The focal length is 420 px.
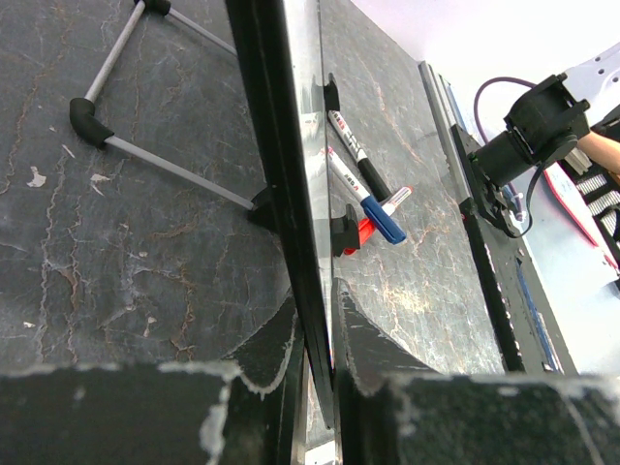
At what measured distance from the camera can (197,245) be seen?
21.3 centimetres

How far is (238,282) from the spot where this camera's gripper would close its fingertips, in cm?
7.9

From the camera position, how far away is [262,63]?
5.3 centimetres

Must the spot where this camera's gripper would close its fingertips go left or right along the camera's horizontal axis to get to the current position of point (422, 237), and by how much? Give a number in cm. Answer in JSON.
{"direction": "right", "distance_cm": 9.8}

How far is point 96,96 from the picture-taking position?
223 mm

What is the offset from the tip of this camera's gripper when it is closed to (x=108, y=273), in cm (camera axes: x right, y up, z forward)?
(-8.7, 0.2, 2.7)

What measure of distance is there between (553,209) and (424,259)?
1.953 feet

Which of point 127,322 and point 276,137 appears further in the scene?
point 127,322

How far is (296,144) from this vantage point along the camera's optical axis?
0.06m

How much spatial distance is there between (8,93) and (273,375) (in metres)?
0.20

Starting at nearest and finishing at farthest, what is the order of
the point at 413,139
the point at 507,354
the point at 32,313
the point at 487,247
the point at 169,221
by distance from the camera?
the point at 32,313 → the point at 169,221 → the point at 507,354 → the point at 487,247 → the point at 413,139

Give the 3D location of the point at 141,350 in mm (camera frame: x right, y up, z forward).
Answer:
(-66, -47, 168)

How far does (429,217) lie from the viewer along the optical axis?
412 mm

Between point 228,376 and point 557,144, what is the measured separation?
1.834ft

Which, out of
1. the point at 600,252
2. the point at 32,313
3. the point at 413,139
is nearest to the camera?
the point at 32,313

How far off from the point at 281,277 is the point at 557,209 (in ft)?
2.62

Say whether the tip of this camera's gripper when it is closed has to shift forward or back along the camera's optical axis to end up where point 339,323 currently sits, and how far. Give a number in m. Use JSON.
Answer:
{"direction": "back", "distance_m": 0.049}

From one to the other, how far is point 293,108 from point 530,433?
4.6cm

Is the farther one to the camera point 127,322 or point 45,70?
point 45,70

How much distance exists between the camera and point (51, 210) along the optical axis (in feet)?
0.57

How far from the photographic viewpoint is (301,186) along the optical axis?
0.07 meters

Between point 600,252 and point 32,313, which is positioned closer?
point 32,313

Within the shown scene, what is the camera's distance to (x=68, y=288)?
0.534 ft

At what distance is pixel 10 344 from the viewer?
0.14 m

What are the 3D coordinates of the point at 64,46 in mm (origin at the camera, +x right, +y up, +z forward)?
(-131, 99, 228)

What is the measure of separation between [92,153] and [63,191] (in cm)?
2.8

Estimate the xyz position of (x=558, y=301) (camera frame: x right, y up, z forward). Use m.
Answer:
(0.321, -0.089, 0.525)
